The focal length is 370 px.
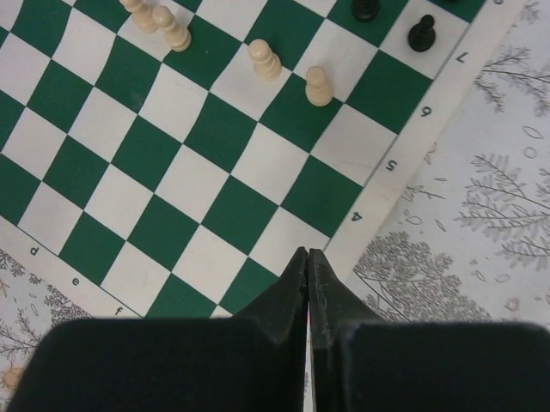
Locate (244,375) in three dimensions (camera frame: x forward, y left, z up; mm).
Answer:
(32, 3, -14)

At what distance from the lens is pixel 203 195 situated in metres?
0.240

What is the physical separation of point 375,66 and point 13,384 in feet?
1.067

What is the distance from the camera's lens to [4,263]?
0.277 meters

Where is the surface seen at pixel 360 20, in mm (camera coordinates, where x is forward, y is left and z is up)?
(214, -50, 109)

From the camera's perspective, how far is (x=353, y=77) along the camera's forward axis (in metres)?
0.216

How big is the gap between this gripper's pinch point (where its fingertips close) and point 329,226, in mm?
75

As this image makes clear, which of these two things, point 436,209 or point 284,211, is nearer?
point 436,209

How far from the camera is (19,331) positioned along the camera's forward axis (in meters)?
0.275

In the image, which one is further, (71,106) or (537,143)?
(71,106)

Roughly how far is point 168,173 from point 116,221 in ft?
0.158

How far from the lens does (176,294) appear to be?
24.6 centimetres

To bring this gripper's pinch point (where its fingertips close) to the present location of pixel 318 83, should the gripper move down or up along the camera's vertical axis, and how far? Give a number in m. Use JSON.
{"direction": "up", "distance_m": 0.086}

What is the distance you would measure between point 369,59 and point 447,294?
145mm

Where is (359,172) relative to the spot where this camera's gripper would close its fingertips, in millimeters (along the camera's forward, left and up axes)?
(67, -36, 39)

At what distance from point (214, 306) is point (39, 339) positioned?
0.433 ft

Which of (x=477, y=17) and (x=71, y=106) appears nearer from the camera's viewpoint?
(x=477, y=17)

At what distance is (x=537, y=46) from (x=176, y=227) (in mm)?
238

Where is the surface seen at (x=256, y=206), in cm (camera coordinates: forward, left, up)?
(23.2, 1.1, 0.0)

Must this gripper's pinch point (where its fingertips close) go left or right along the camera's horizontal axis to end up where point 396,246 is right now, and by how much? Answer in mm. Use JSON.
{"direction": "right", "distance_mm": 57}

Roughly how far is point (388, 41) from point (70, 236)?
240 mm

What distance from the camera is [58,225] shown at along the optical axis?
266 millimetres

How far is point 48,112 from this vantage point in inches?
10.49

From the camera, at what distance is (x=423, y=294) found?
0.208m

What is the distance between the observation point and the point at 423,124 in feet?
0.679
